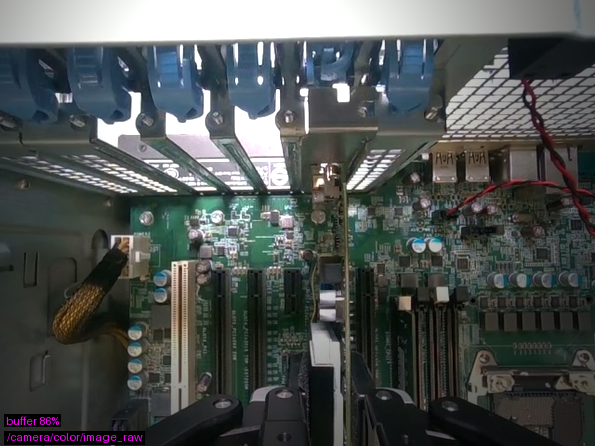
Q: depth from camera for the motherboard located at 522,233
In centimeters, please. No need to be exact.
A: 21 cm.
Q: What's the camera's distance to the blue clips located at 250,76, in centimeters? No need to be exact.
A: 9 cm.
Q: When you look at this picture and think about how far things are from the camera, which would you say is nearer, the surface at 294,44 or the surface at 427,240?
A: The surface at 294,44.
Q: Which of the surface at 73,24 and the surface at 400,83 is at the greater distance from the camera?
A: The surface at 400,83.
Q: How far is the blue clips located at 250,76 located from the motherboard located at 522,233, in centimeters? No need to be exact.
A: 19 cm.
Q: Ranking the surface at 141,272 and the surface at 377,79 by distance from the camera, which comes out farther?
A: The surface at 141,272.
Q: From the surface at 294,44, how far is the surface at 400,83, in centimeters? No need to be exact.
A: 3 cm.
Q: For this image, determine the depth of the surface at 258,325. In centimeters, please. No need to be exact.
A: 21 cm.
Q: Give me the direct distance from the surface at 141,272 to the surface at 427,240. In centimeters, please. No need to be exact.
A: 16 cm.
